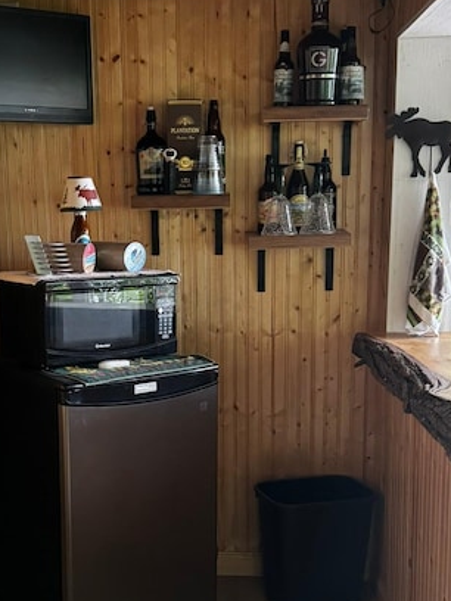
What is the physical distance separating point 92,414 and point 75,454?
5.3 inches

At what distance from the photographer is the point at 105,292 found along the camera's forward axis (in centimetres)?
281

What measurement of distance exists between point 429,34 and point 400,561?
177cm

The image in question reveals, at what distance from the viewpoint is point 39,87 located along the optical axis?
304 cm

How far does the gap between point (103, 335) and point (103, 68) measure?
3.49ft

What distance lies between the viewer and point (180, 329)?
10.9ft

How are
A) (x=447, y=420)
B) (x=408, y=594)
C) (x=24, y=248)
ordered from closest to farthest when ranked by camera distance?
(x=447, y=420)
(x=408, y=594)
(x=24, y=248)

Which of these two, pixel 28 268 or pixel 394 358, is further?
pixel 28 268

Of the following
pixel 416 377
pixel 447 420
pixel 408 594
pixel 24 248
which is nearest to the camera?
pixel 447 420

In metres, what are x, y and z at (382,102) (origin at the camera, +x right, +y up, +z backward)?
(0.57, 0.71, -3.22)

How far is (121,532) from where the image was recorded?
2.70m

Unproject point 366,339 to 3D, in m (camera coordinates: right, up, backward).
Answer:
(0.49, -0.14, -3.04)

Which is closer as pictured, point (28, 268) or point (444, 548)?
point (444, 548)

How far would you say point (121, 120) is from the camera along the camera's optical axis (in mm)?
3260

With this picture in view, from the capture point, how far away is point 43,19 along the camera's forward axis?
3.02 metres

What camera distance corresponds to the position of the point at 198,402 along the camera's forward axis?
2853 mm

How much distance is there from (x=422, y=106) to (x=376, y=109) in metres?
0.30

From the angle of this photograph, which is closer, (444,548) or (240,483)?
(444,548)

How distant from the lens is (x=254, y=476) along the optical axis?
3402 millimetres

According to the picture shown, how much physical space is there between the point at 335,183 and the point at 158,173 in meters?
0.67

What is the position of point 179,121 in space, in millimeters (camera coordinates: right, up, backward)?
(-175, 657, -3229)

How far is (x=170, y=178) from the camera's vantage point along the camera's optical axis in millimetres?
3191

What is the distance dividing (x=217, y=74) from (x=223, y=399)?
1.23 metres
